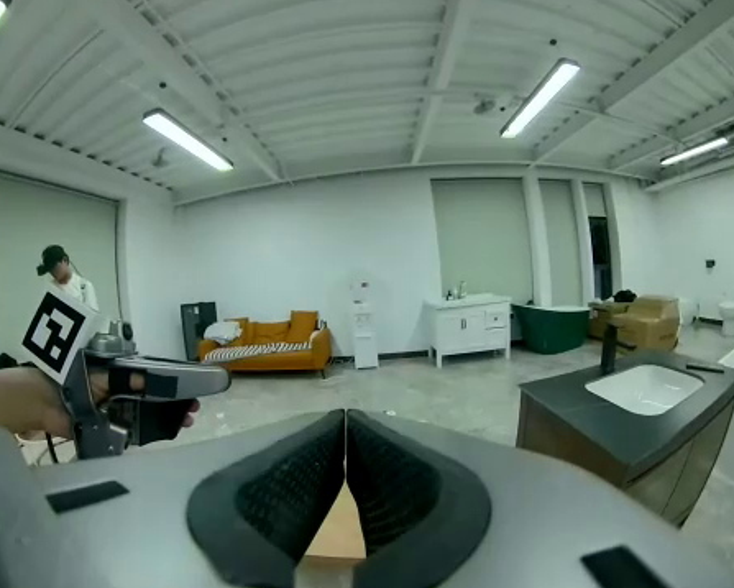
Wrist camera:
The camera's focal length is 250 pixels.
Q: is the camera less than 8 feet away from pixel <567, 265>
A: No B: Yes
A: A: No
Q: How far is pixel <316, 219> from where the picture was taken?
A: 11.2 feet B: 2.6 feet C: 6.9 feet D: 4.2 feet
A: A: 11.2 feet
Q: Give me the range from the camera to pixel <508, 317>.
A: 6.7 feet B: 9.8 feet
A: B: 9.8 feet
Q: what is the distance from camera to pixel <386, 284> minus the distance to pixel <316, 353>
A: 1.7 feet B: 3.2 feet C: 6.2 feet
A: A: 1.7 feet
Q: Is pixel <541, 303> at less than 25 feet from the camera?
A: Yes B: No
A: A: Yes
